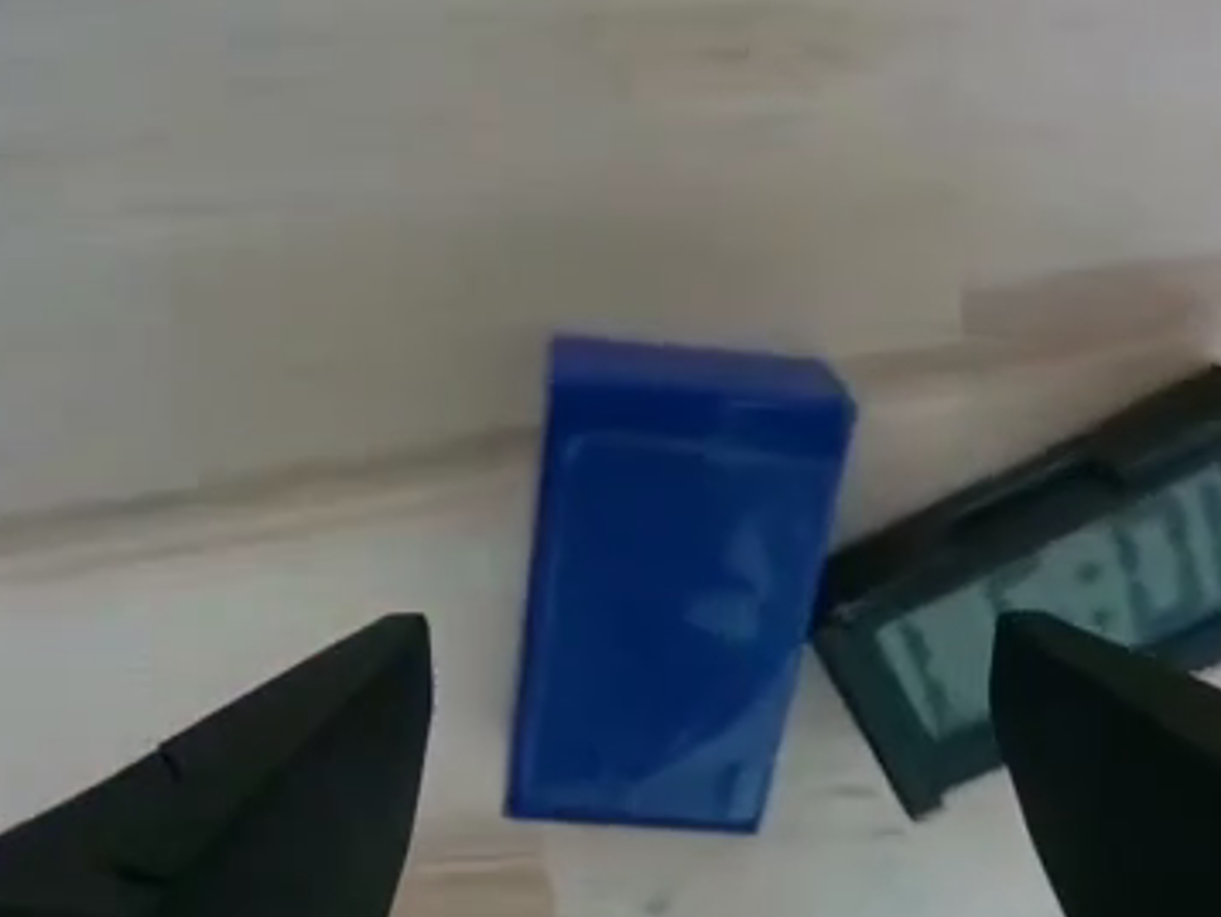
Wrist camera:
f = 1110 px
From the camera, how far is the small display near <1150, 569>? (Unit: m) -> About 0.132 meters from the camera.
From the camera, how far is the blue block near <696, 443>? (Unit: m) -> About 0.118 meters from the camera.
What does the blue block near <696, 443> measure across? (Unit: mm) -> Close to 32 millimeters.
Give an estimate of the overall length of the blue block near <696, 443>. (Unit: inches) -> Looks like 2.3 inches.
